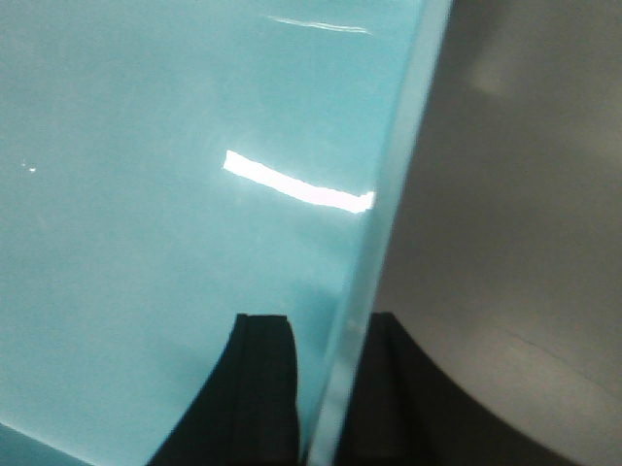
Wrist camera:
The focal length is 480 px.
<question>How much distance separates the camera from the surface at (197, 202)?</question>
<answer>7.9 inches</answer>
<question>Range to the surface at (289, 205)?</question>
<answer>7.9 inches</answer>
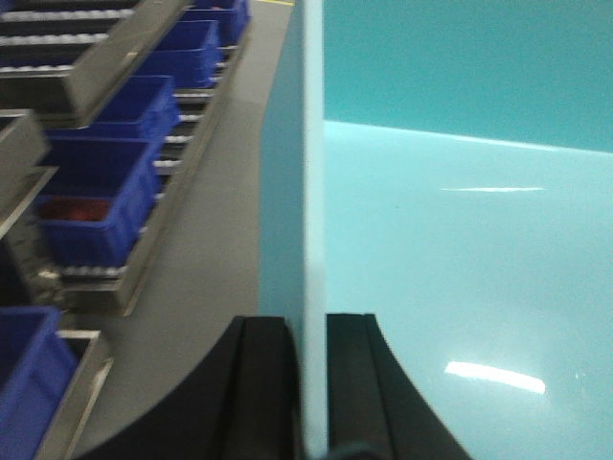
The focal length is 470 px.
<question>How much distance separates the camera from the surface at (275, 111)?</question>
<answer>8.3 inches</answer>
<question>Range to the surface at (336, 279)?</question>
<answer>8.2 inches</answer>
